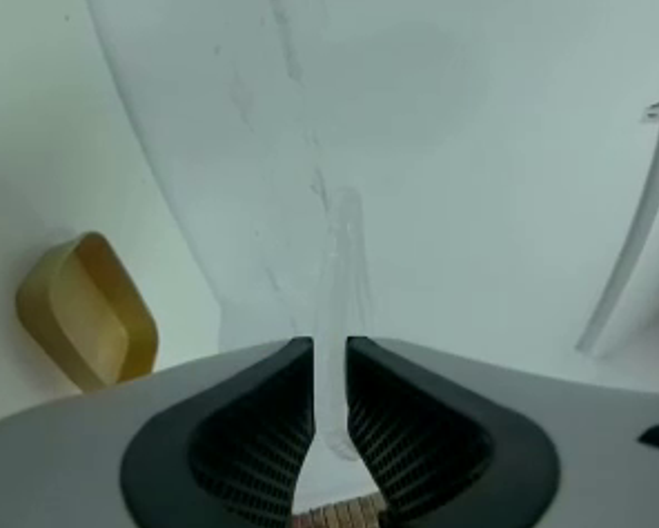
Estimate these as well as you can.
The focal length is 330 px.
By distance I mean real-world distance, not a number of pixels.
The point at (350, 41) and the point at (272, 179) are twenty-eight centimetres apart.
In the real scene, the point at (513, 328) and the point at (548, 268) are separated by twenty-eight centimetres, point to point.
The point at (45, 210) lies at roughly twenty-seven centimetres from the camera.
